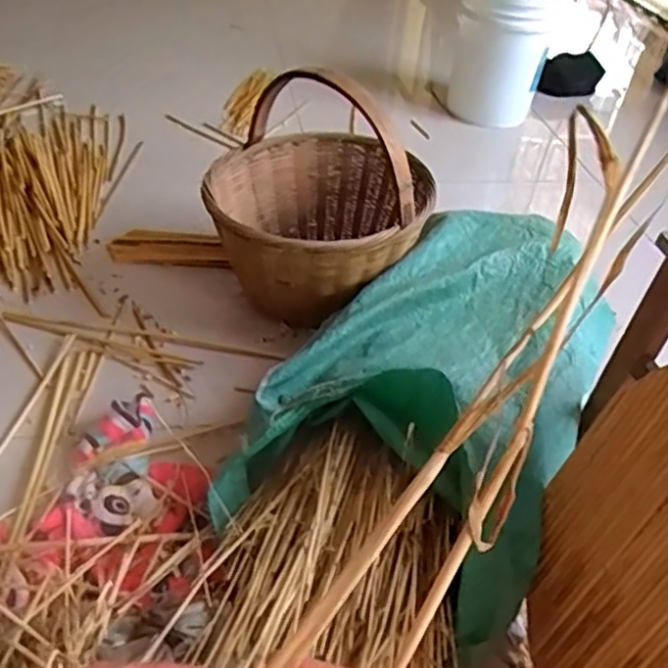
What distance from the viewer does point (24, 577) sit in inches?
32.65

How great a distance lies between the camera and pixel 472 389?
945mm

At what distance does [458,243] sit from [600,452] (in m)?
0.517

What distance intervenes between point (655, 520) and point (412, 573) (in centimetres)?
27.7

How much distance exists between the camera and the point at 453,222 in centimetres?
123.1

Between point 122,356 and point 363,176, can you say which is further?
point 363,176

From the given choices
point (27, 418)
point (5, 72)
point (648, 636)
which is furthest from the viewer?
point (5, 72)

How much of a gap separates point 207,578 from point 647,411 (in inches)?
21.44

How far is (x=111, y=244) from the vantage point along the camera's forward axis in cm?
140.7

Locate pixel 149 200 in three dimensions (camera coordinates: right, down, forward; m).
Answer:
(-0.458, -0.332, 1.637)

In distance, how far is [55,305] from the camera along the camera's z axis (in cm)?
129.7

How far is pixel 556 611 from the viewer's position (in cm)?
80.8

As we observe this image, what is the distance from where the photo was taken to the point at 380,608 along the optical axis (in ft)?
2.419

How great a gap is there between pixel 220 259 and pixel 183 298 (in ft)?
0.538

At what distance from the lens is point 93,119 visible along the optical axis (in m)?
1.828

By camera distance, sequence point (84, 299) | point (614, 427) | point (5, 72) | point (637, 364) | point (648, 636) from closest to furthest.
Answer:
point (648, 636) < point (614, 427) < point (637, 364) < point (84, 299) < point (5, 72)

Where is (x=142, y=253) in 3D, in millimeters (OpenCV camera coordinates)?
(-407, -172, 1402)

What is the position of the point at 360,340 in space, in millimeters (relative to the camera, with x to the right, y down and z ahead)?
(44, 10, 1083)

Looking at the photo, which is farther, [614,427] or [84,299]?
[84,299]

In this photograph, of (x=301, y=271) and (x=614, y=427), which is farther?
(x=301, y=271)

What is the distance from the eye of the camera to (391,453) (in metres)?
0.858

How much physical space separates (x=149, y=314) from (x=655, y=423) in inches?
35.67

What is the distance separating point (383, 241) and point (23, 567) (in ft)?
2.336
